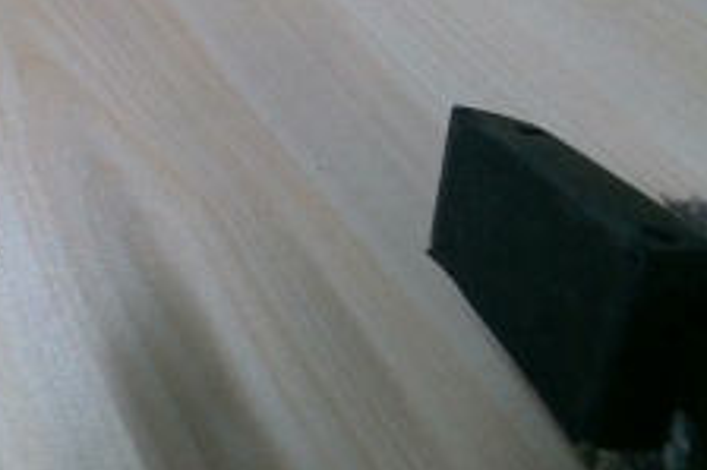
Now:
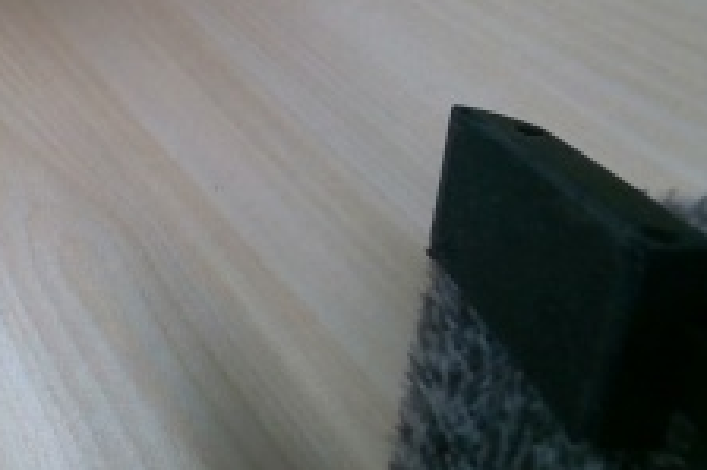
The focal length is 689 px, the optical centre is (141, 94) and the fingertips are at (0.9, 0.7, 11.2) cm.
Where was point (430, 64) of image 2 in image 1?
[596, 38]
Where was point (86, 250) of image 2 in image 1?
[158, 230]
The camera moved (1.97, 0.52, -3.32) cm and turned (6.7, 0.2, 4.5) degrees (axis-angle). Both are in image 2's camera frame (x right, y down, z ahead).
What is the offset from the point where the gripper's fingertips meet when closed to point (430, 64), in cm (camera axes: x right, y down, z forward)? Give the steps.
In image 1: (596, 38)
Lens distortion: small
Corrected for the turn = (596, 38) rotated by (-6.7, -0.2, -4.5) degrees = (587, 84)
Disparity in x = 587 − 430 = 157 px
Pixels from centre = 587 − 141 = 446 px
Depth = (focal length × move right − pixels from centre × move ahead) / disparity = (689 × 1.97 − 446 × (-3.32)) / 157 = (1357.33 − (-1480.72)) / 157 = 2838.05 / 157 = 18.1 cm
Right of the camera = (x − centre x) × depth / focal length = (430 − 141) × 18.1 / 689 = 7.6 cm
Down from the camera = (y − centre y) × depth / focal length = (64 − 94) × 18.1 / 689 = -0.8 cm
From the fingertips = (right, down, depth) − fingertips = (7.6, -0.8, 18.1) − (0.9, 0.7, 11.2) = (6.7, -1.5, 6.9) cm
Between the fingers? no
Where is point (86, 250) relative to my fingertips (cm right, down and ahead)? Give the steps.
In image 1: (158, 230)
Lens distortion: small
Corrected for the turn = (158, 230) rotated by (-6.7, -0.2, -4.5) degrees = (170, 314)
Disparity in x = 170 − 86 = 84 px
Pixels from centre = 170 − 141 = 29 px
Depth = (focal length × move right − pixels from centre × move ahead) / disparity = (689 × 1.97 − 29 × (-3.32)) / 84 = (1357.33 − (-96.28)) / 84 = 1453.61 / 84 = 17.3 cm
Right of the camera = (x − centre x) × depth / focal length = (86 − 141) × 17.3 / 689 = -1.4 cm
Down from the camera = (y − centre y) × depth / focal length = (250 − 94) × 17.3 / 689 = 3.9 cm
From the fingertips = (right, down, depth) − fingertips = (-1.4, 3.9, 17.3) − (0.9, 0.7, 11.2) = (-2.3, 3.2, 6.1) cm
Between the fingers? no
